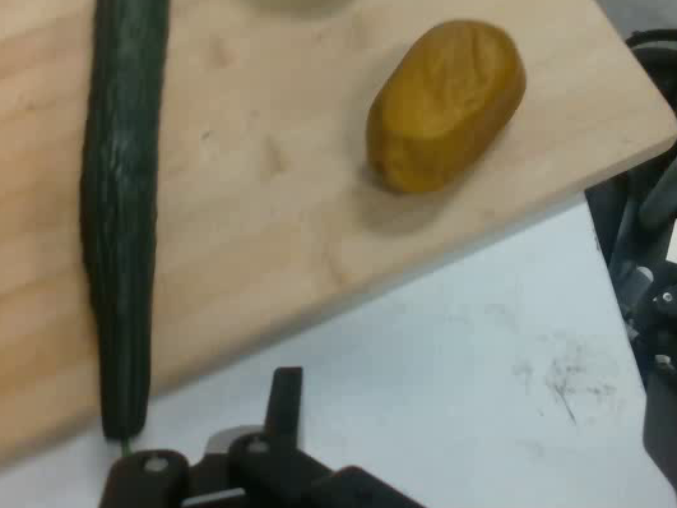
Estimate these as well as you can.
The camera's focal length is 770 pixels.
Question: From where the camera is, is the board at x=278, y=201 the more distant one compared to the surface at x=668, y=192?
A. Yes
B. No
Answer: B

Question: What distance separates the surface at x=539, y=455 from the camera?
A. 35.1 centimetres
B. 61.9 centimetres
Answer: A

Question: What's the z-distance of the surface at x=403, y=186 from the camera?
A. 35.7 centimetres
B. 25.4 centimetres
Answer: A

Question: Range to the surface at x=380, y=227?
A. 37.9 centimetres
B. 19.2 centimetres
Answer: A

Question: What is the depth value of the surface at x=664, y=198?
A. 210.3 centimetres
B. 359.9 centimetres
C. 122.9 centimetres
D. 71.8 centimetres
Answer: D

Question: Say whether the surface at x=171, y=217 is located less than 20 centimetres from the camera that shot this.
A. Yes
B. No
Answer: B

